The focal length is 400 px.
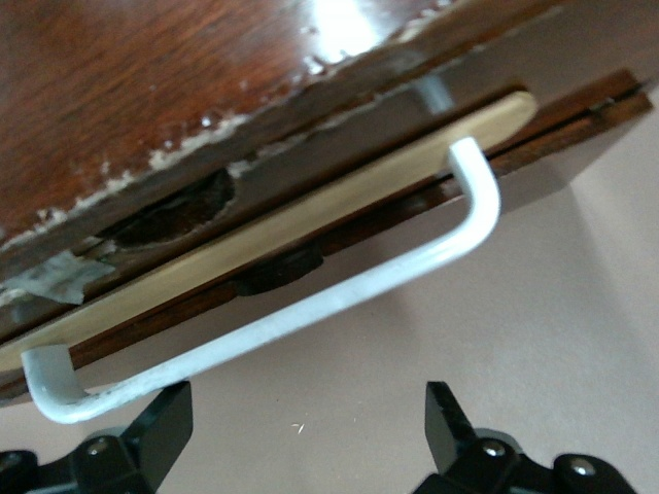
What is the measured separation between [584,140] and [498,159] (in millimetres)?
33

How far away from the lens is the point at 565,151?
14.4cm

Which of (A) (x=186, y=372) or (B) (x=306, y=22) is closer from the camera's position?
(B) (x=306, y=22)

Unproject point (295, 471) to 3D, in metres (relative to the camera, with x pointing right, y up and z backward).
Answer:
(-0.026, -0.152, -0.273)

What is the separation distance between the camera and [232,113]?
0.238 ft

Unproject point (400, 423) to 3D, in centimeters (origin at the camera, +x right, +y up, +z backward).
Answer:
(4.5, -11.4, -26.4)

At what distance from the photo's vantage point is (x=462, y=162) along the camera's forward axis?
10.5cm

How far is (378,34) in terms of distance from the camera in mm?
67

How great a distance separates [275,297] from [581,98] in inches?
6.99

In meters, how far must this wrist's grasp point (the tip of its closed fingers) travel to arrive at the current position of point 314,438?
0.13

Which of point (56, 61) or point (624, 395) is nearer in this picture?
point (56, 61)

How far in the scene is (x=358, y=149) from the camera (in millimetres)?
97

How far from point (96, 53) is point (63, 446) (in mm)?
340

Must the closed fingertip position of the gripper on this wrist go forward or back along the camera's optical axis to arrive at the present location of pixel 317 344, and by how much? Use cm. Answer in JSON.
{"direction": "forward", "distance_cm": 11.8}

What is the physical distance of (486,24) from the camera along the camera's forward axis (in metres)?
0.07

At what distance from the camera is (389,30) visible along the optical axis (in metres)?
0.07

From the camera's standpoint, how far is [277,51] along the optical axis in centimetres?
7.2

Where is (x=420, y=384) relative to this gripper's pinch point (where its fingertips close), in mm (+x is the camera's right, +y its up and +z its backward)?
(69, -26, -101)

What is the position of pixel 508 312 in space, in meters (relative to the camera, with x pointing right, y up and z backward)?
(0.115, -0.040, -0.261)

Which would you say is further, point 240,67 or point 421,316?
point 421,316

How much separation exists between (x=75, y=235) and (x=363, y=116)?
6.7 cm

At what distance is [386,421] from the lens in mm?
266

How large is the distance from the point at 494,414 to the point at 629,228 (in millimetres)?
147

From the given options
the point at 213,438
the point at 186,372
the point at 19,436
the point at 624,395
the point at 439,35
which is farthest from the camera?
the point at 19,436

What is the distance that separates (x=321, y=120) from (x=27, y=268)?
0.244 ft

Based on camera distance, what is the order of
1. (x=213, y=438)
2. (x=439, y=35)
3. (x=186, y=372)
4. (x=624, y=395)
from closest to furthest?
(x=439, y=35)
(x=186, y=372)
(x=624, y=395)
(x=213, y=438)

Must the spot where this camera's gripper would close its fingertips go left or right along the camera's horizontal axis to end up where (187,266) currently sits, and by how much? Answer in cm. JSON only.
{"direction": "left", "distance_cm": 3.2}
